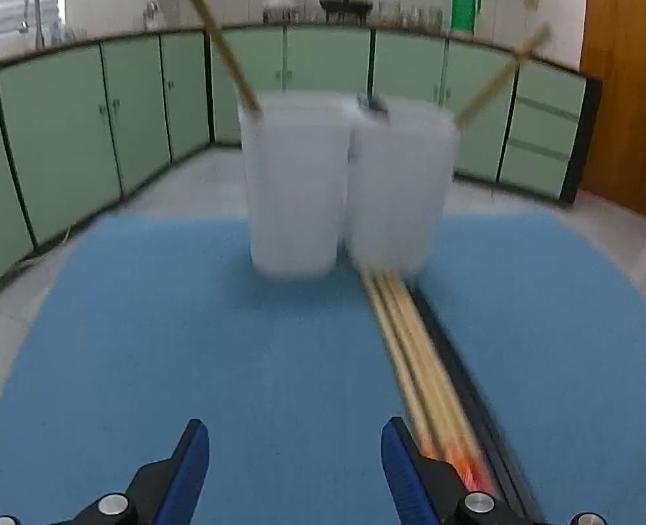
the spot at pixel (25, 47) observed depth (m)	1.252
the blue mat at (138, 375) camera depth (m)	0.206
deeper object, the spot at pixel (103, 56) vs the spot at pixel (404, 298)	spot at pixel (103, 56)
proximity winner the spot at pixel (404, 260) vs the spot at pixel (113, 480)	spot at pixel (113, 480)
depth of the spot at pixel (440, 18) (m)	1.714
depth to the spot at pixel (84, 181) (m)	1.358
